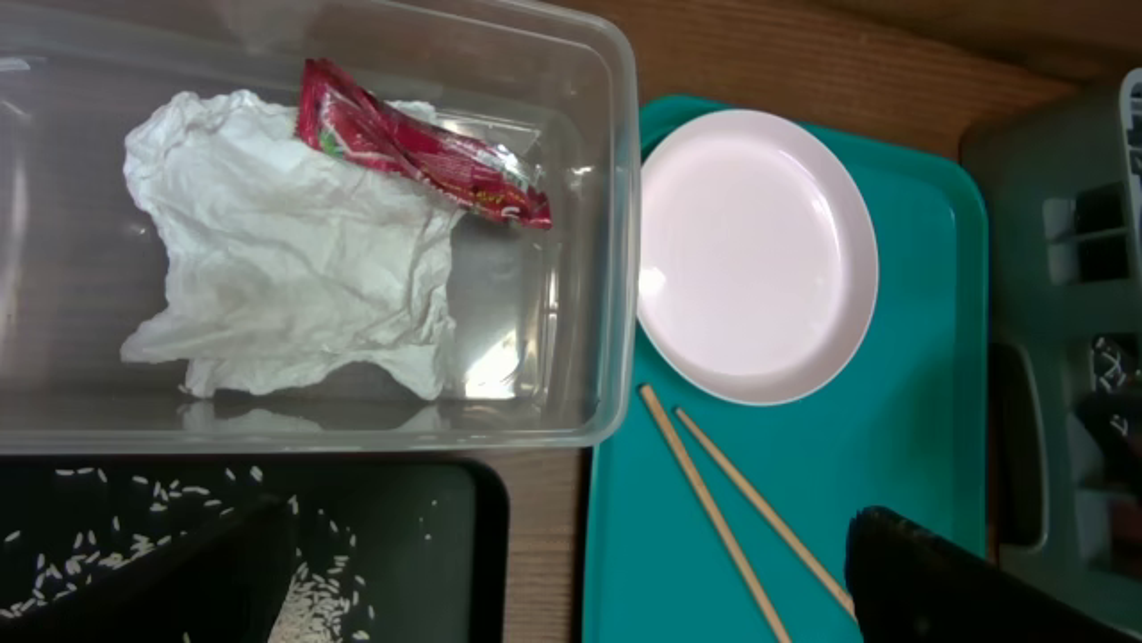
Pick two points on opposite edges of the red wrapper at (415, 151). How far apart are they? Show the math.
Real size ≈ 13.2 cm
Edges: (302, 95), (551, 219)
Size in the image = √((551 - 302)² + (219 - 95)²) = 278 px
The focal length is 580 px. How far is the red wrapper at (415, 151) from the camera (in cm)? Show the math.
Distance from the camera = focal length × real size / size in the image = 580 × 13.2 / 278 = 27.5 cm
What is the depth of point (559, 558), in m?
0.335
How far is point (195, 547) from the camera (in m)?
0.072
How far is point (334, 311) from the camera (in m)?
0.279
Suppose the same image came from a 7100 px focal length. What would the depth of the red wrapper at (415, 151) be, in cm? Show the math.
Distance from the camera = focal length × real size / size in the image = 7100 × 13.2 / 278 = 337.1 cm
